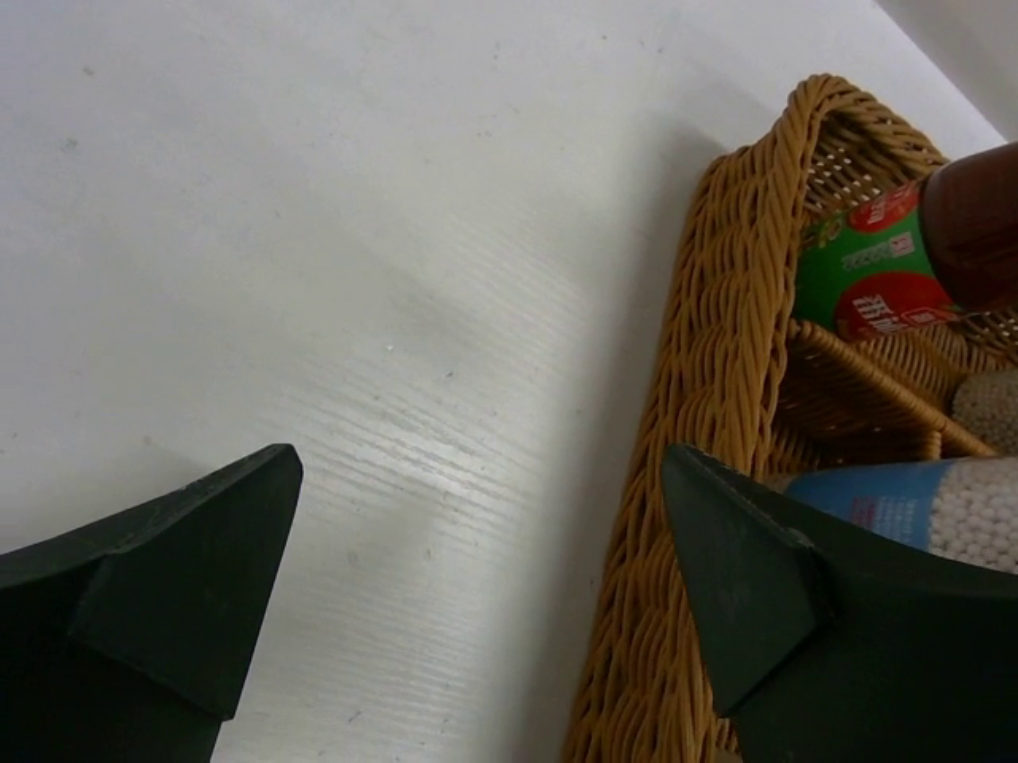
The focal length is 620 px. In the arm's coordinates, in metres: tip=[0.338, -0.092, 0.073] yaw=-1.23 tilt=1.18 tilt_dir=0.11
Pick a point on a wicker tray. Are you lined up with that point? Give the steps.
Wicker tray: at (754, 385)
Where the gripper would land if lowered vertically: (392, 480)
Gap right in the image ≈ 0.095 m
Gap up in the image ≈ 0.029 m
Image right, in the arm's axes = (cos(yaw), sin(yaw)) = (cos(-1.23), sin(-1.23)) = (0.334, -0.942)
Image up, in the arm's axes = (-sin(yaw), cos(yaw)) = (0.942, 0.334)
Move = gap right × image right + gap up × image up = 0.095 × (0.334, -0.942) + 0.029 × (0.942, 0.334) = (0.059, -0.080) m
New position = tip + move = (0.338, -0.092) + (0.059, -0.080) = (0.397, -0.172) m
Length of the move = √(0.059² + (-0.080)²) = 0.099 m
Lined up (within 0.02 m)? 0.099 ≥ 0.02, so no
